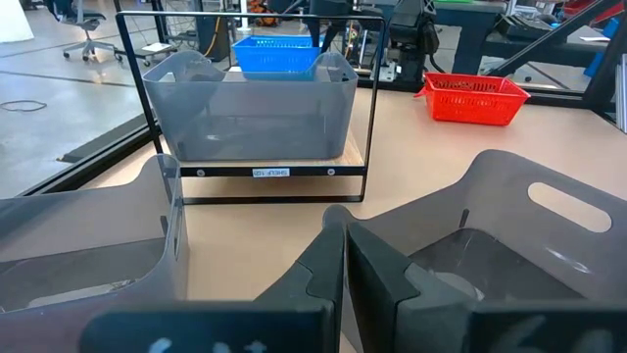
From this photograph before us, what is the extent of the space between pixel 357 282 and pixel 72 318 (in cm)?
15.5

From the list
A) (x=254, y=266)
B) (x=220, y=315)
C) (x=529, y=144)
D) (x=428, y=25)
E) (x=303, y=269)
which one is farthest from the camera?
(x=428, y=25)

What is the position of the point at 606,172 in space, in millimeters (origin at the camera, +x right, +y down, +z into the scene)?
(381, -10, 411)

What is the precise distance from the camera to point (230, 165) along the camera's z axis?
310 mm

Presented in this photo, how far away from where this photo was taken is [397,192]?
1.179 ft

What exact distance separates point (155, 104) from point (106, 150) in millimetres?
165

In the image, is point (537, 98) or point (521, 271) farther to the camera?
point (537, 98)

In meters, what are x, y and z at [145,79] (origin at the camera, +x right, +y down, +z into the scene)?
(-0.143, -0.083, 0.264)

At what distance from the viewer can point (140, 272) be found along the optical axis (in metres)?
0.267

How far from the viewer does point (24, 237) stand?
268mm

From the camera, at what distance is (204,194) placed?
34.7cm

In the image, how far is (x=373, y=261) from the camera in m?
0.076

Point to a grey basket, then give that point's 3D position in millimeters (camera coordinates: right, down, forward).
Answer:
(490, 244), at (162, 61, 294)

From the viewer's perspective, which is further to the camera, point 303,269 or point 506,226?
point 506,226

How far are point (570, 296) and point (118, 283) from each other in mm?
362

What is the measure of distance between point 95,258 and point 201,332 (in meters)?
0.307

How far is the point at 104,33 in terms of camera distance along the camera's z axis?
339.9cm

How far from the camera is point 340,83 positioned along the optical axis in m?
0.277
